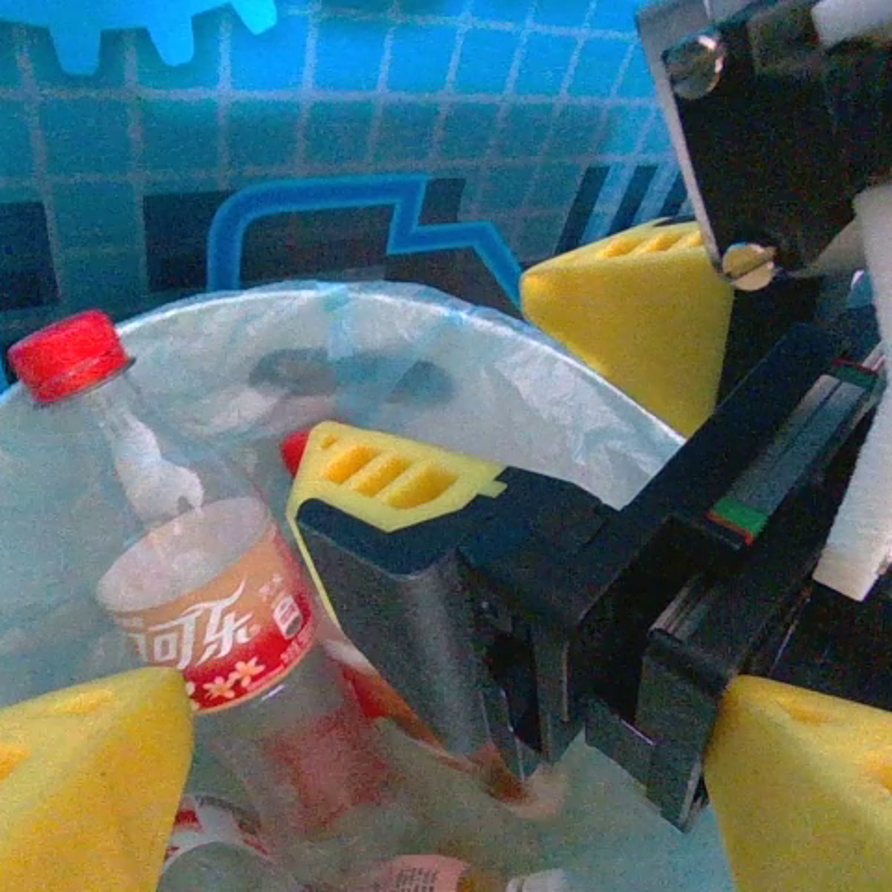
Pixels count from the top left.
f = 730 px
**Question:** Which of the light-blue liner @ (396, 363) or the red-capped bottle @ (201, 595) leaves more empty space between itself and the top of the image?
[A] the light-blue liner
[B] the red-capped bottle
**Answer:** B

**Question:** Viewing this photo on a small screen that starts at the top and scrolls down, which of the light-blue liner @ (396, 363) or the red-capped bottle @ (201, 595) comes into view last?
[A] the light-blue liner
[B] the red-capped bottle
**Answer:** B

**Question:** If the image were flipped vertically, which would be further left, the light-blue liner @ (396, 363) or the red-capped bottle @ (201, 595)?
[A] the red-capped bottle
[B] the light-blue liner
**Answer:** A

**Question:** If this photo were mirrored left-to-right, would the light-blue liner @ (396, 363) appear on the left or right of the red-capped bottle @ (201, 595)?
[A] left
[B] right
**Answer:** A

